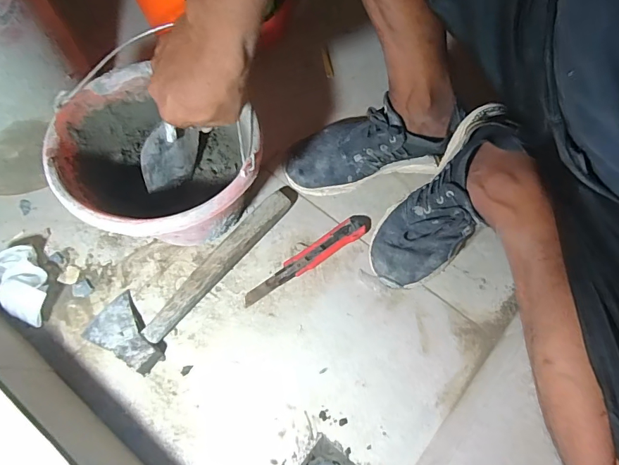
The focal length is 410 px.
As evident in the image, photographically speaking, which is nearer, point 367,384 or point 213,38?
point 213,38

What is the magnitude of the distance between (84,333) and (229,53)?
441 mm

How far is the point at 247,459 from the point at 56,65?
56.8cm

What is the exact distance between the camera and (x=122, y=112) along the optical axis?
0.581 meters

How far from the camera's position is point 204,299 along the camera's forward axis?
1.945ft

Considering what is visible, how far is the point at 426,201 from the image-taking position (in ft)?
1.738

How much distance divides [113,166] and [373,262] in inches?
14.90

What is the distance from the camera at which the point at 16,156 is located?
0.592 m

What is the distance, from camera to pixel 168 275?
60.8 centimetres

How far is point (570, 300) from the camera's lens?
0.348 meters

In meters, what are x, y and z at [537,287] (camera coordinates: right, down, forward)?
(0.219, 0.052, 0.381)

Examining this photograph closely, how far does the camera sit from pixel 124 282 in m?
0.606

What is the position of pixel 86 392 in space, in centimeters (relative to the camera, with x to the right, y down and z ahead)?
(-28.8, 20.8, 55.2)

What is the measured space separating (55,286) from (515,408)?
0.608 metres

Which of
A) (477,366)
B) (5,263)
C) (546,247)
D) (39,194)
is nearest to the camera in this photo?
(546,247)

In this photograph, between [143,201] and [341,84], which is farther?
[341,84]

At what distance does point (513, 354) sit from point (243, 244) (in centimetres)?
37.3

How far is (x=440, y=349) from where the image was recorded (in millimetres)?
544

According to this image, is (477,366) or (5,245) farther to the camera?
(5,245)

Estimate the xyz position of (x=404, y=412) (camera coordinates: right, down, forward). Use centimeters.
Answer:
(12.3, 23.2, 52.0)

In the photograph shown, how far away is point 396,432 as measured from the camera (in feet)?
1.678

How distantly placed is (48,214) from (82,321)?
7.15 inches

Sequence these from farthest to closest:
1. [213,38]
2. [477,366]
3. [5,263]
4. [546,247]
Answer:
[5,263] > [477,366] > [546,247] > [213,38]
